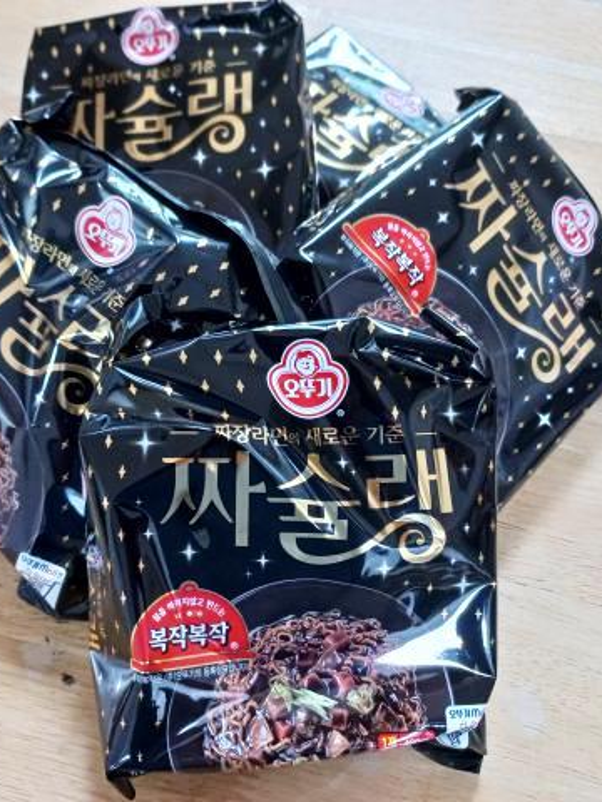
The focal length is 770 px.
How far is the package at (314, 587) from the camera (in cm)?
27.9
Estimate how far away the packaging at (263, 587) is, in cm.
27.9
